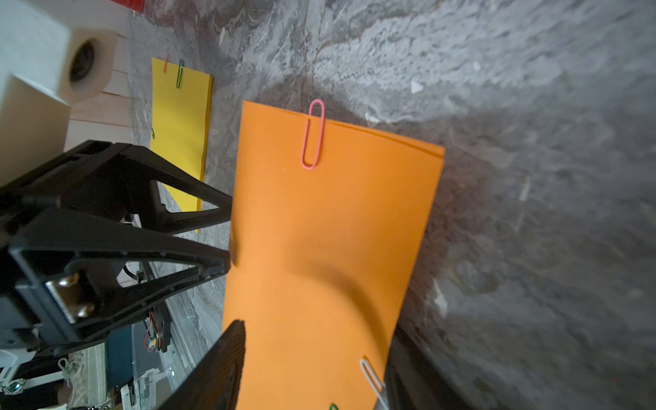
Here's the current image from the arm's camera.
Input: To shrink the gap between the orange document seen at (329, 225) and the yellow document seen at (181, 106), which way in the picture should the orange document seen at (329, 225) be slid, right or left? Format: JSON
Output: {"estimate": "left"}
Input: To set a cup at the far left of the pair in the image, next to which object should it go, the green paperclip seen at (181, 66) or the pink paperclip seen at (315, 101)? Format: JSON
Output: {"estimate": "the green paperclip"}
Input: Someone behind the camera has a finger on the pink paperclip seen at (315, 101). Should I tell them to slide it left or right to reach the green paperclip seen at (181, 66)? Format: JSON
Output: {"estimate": "left"}
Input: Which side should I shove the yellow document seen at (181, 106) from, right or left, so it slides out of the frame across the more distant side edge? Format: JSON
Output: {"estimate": "left"}
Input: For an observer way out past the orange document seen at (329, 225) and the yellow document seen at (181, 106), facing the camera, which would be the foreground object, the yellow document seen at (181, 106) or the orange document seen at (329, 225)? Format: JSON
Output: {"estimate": "the yellow document"}
